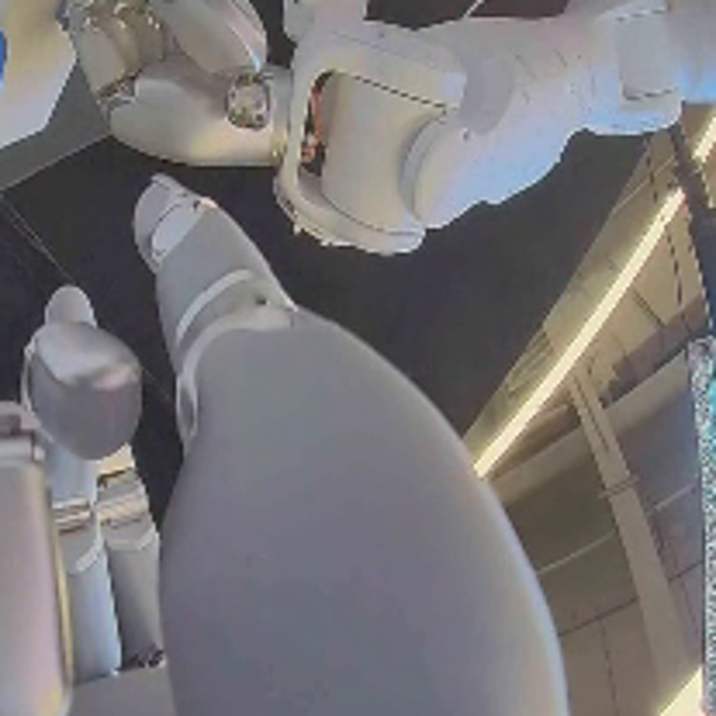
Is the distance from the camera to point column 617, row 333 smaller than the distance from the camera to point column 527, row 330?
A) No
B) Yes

A

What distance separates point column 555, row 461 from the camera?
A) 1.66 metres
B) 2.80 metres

B

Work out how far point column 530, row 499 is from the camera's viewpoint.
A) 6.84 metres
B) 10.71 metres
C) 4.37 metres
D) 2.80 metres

D

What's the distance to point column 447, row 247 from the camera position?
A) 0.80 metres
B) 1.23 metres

B

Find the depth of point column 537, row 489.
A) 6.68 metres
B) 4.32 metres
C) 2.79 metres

C

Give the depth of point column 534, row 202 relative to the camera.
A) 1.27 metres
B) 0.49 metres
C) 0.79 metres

A

